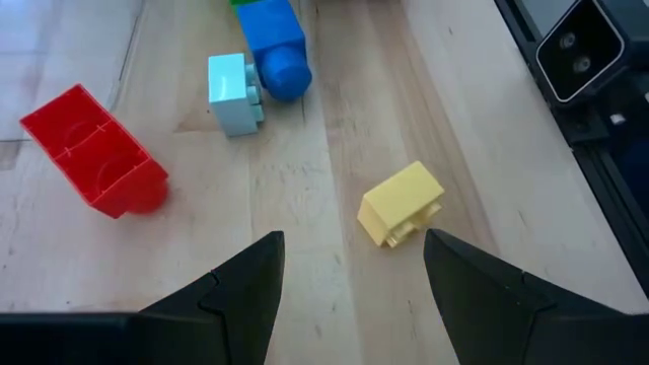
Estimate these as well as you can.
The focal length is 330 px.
Q: am i left of the yellow brick near (400, 206)
A: No B: Yes
A: B
Q: how far is the blue brick near (271, 26) away from the gripper tips
A: 39 mm B: 91 mm C: 141 mm D: 59 mm
A: C
Q: Tell me how much farther the gripper must advance to line up with the yellow brick near (400, 206).
A: 69 mm B: 33 mm C: 16 mm
A: B
